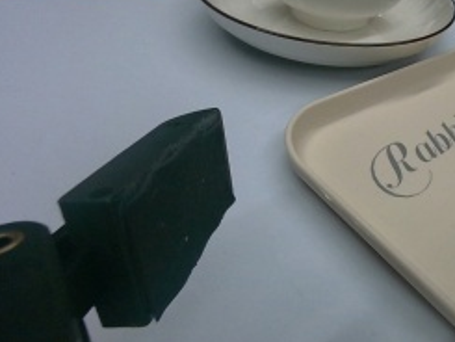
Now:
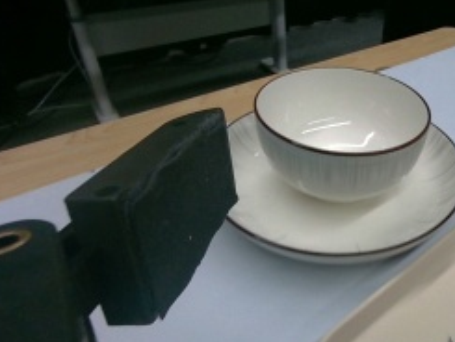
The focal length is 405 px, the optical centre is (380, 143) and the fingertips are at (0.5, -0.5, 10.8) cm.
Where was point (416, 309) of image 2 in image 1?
[398, 109]
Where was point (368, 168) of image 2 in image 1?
out of view
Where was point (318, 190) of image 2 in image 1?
out of view
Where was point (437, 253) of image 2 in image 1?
[422, 71]
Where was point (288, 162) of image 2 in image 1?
out of view
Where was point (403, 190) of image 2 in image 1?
[393, 30]
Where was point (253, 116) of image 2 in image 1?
out of view
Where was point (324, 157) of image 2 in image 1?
out of view
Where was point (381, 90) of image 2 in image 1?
out of view
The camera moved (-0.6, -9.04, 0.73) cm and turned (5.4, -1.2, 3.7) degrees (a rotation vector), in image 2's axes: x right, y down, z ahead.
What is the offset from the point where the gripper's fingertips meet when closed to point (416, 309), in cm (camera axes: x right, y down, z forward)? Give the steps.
Match in image 1: (398, 109)
Lens distortion: small
With the camera's turn undone = (398, 109) rotated by (-5.4, 1.2, -3.7) degrees = (405, 146)
Disparity in y = 146 − 309 = -163 px
Pixels from centre = 146 − 143 = 3 px
Depth = (focal length × move down − pixels from centre × move ahead) ÷ disparity = (405 × (-9.04) − 3 × 0.73) ÷ (-163) = (-3661.2 − 2.19) ÷ (-163) = -3663.39 ÷ (-163) = 22.5 cm
Right of the camera = (x − centre x) × depth ÷ focal length = (416 − 380) × 22.5 ÷ 405 = 2.0 cm
Down from the camera = (y − centre y) × depth ÷ focal length = (309 − 143) × 22.5 ÷ 405 = 9.2 cm
Offset = (right, down, depth) − fingertips = (2.0, 9.2, 22.5) − (0.5, -0.5, 10.8) = (1.5, 9.7, 11.7) cm
Is that point where the fingertips would close? no
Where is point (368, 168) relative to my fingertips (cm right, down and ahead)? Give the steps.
Match in image 1: out of view, so can't triangulate
Depth by eye ≈ 22.9 cm
Right of the camera = (x − centre x) × depth ÷ focal length = (368 − 380) × 22.9 ÷ 405 = -0.7 cm
Down from the camera = (y − centre y) × depth ÷ focal length = (168 − 143) × 22.9 ÷ 405 = 1.4 cm
Offset = (right, down, depth) − fingertips = (-0.7, 1.4, 22.9) − (0.5, -0.5, 10.8) = (-1.2, 1.9, 12.1) cm
Is that point where the fingertips would close? no
